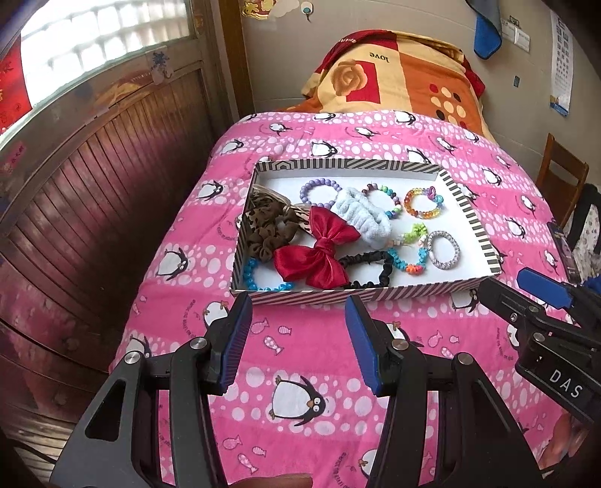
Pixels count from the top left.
which is nearer, the surface at (468, 228) or the surface at (400, 324)
Tell me briefly.
Pretty sure it's the surface at (400, 324).
which is nearer, the surface at (405, 126) or the surface at (324, 63)
Tell me briefly.
Pretty sure it's the surface at (405, 126).
which is nearer, the surface at (470, 323) or the surface at (328, 57)
Tell me briefly.
Pretty sure it's the surface at (470, 323).
